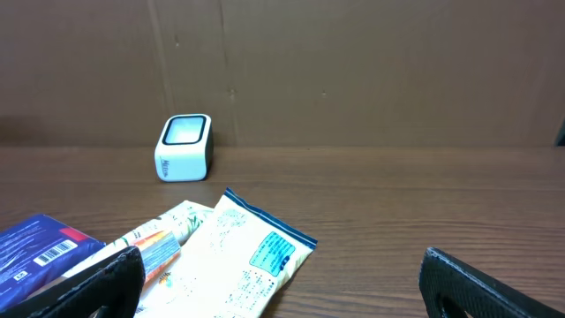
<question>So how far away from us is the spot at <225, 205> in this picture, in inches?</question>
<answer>14.2 inches.</answer>
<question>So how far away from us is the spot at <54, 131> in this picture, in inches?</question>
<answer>27.4 inches.</answer>
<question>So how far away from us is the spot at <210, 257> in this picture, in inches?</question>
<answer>11.6 inches.</answer>
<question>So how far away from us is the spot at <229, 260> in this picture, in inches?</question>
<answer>11.5 inches.</answer>
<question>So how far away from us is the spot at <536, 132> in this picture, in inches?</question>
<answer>22.2 inches.</answer>
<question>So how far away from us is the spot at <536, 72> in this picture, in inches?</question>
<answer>20.5 inches.</answer>
